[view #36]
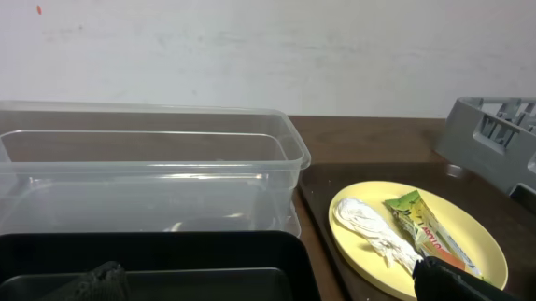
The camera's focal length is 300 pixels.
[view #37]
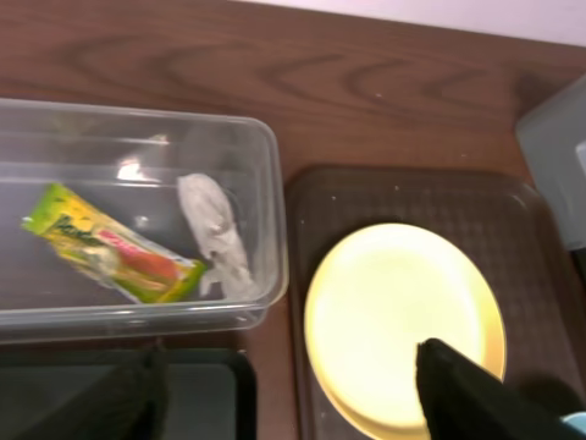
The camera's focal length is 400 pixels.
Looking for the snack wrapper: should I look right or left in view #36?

Right

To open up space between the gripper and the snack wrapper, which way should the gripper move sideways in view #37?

Right

